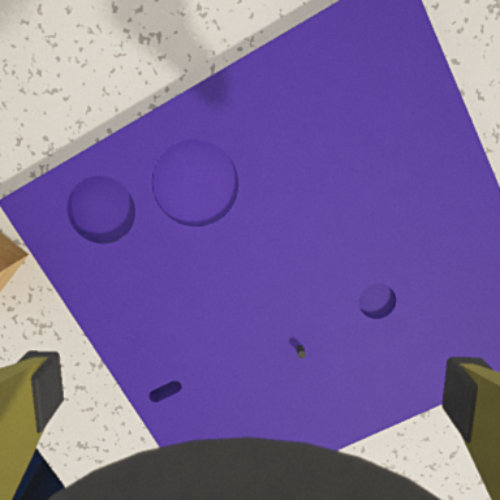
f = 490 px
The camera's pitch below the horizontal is 76°.
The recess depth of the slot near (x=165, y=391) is 8 mm.
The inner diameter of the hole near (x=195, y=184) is 41 mm.
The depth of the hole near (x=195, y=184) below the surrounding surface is 3 mm.
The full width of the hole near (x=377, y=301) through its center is 19 mm.
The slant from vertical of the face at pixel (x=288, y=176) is 90°.
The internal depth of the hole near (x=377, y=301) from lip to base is 4 mm.
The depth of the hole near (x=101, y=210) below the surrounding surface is 7 mm.
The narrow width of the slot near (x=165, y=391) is 7 mm.
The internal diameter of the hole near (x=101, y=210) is 33 mm.
